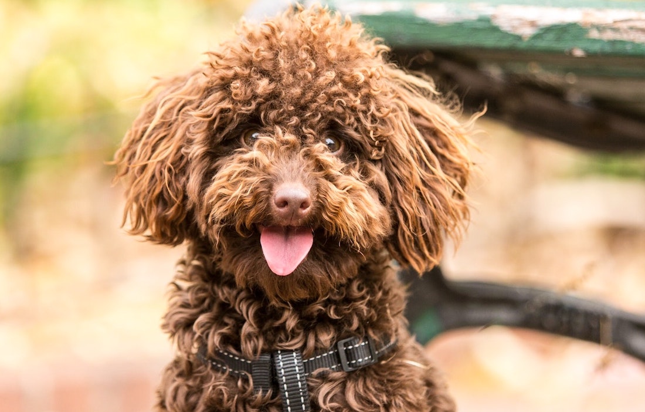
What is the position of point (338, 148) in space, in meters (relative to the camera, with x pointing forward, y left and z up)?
(2.41, -0.05, 0.18)

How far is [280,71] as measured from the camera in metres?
2.33

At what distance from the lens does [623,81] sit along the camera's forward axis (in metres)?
3.18

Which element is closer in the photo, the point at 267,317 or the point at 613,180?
the point at 267,317

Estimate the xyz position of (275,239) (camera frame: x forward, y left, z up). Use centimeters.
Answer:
(225, 13, -10)

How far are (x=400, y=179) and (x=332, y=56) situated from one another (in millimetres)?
434

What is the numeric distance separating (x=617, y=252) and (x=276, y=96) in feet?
20.2

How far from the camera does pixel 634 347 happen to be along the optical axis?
12.2 feet

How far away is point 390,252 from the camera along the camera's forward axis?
257cm

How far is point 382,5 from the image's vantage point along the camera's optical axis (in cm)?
271

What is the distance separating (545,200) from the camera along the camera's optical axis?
8.03 meters

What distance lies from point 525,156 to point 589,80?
514cm

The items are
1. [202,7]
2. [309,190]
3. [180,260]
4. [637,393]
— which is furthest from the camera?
[202,7]

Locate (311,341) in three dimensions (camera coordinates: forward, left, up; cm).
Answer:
(241, 4, -42)

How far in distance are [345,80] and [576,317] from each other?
1.96 meters

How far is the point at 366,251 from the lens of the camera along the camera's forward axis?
2402 millimetres

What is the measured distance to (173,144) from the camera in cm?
247

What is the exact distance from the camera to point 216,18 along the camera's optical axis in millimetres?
7309

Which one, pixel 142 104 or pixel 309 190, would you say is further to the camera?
pixel 142 104

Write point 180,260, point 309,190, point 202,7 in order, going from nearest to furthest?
point 309,190, point 180,260, point 202,7

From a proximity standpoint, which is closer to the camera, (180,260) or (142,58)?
(180,260)

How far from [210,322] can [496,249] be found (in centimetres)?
586

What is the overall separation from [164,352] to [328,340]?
3.06 m
